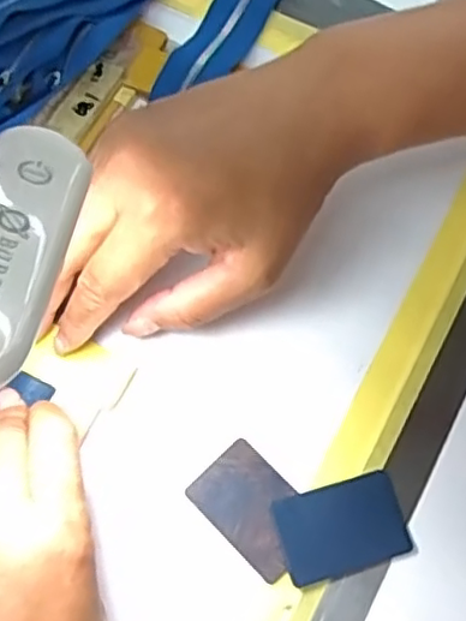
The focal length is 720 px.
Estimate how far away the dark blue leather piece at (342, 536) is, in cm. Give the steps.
Opposite edges: (280, 547), (401, 510)
Real span ≈ 5.2 cm
Span in pixels = √((401 - 280)² + (547 - 510)²) = 127 px
Distance from the camera = focal length · real span / span in pixels = 720 · 5.2 / 127 = 29.5 cm
